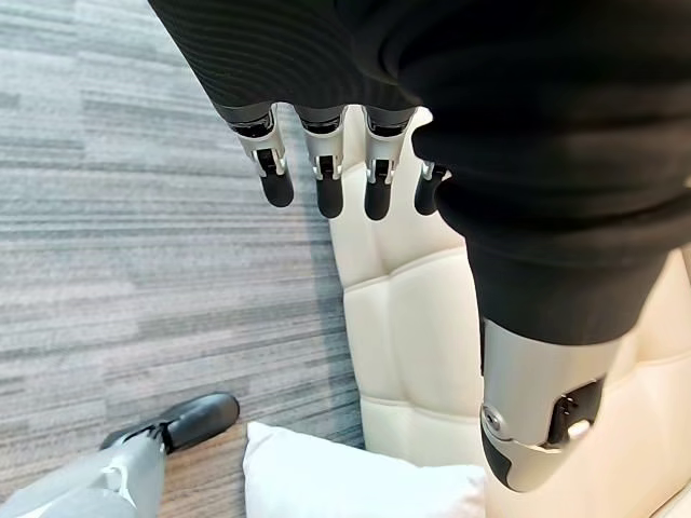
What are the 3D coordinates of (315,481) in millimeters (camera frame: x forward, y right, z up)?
(418, -44, -256)

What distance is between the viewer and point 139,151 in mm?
577

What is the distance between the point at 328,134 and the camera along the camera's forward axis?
147mm

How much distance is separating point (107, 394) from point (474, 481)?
514mm

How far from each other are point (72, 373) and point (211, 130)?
1.529 feet

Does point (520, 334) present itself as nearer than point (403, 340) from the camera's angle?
Yes

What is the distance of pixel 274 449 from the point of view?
513 mm

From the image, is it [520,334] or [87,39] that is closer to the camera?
[520,334]

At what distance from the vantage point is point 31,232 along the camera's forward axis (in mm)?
498

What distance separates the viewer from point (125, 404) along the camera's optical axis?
0.506 m

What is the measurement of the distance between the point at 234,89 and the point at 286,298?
56.4cm

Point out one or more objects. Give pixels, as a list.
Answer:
- white cushion [356, 486]

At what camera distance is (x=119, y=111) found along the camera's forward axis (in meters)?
0.575

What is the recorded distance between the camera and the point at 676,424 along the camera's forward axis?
0.473 metres

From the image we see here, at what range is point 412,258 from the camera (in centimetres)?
42.0

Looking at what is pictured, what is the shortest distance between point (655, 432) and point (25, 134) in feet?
3.322

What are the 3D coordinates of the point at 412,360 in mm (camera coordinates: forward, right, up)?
(436, 80, -109)
